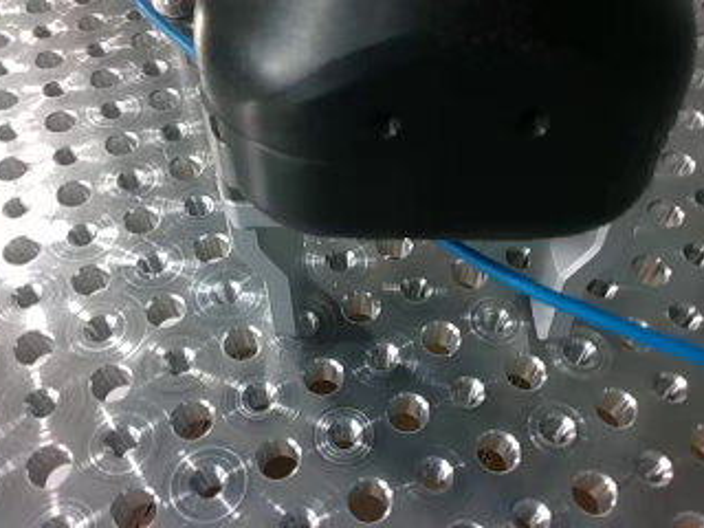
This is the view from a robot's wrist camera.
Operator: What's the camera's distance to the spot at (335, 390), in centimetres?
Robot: 15.2 centimetres
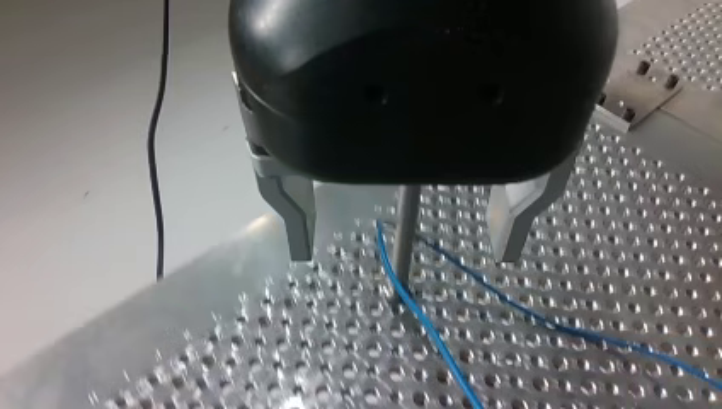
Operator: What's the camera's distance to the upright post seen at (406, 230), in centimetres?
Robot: 29.2 centimetres
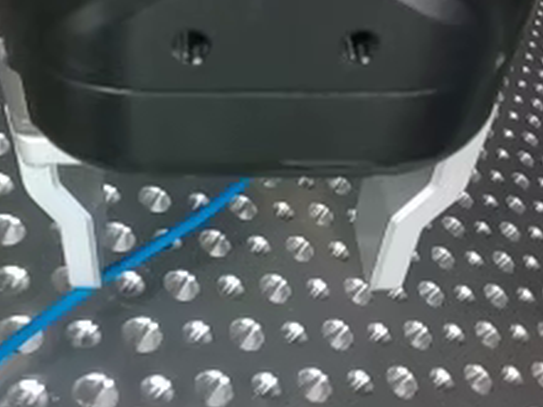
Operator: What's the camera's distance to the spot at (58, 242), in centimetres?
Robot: 17.3 centimetres
